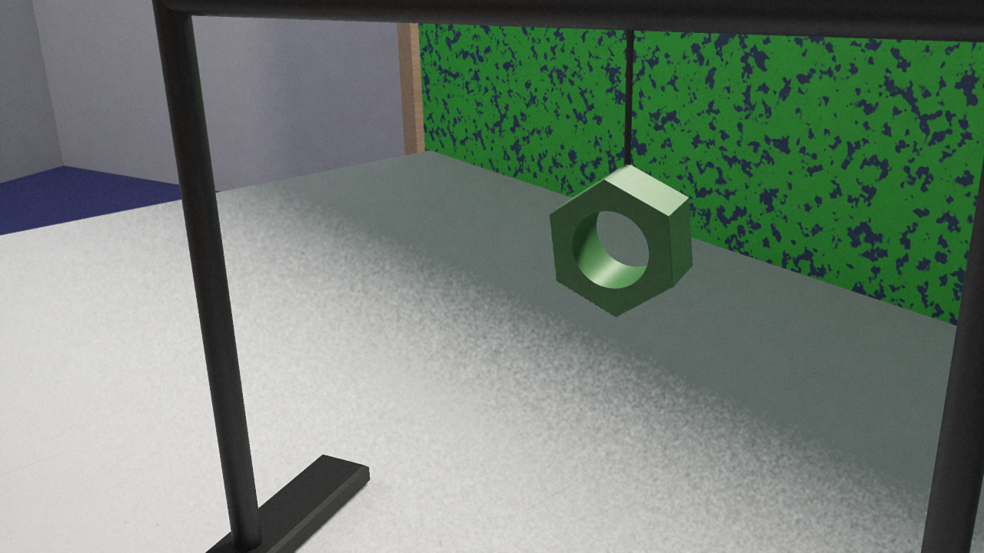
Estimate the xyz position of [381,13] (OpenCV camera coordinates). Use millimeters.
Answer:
(-36, -87, 323)

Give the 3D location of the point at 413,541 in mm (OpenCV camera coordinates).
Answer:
(-38, 128, 473)

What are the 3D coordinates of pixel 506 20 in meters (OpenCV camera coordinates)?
(0.005, -0.080, 0.305)

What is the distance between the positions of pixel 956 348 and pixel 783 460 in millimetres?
264

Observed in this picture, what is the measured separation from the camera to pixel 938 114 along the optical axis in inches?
25.90

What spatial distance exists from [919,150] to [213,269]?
49.9 cm

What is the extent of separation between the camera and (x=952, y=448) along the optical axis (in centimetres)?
28.8

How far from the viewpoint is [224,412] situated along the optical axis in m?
0.42

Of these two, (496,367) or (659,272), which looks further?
(496,367)

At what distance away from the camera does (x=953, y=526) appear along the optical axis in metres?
0.29

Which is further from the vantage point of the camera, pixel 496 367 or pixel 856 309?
pixel 856 309

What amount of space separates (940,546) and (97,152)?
4.19 m

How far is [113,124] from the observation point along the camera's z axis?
12.930 ft

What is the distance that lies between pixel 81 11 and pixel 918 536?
397.8 cm

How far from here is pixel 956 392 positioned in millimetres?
282

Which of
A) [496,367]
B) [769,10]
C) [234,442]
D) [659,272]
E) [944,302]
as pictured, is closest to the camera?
[769,10]

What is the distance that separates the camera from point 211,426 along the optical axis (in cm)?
58.2

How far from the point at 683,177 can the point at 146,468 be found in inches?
20.42

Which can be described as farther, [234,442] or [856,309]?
[856,309]

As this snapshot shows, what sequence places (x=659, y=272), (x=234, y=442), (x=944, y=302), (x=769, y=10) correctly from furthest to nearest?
(x=944, y=302) → (x=234, y=442) → (x=659, y=272) → (x=769, y=10)

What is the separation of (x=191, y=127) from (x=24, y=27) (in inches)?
160.60

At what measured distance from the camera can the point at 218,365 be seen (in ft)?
1.36

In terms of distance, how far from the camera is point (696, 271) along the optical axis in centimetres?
79.4
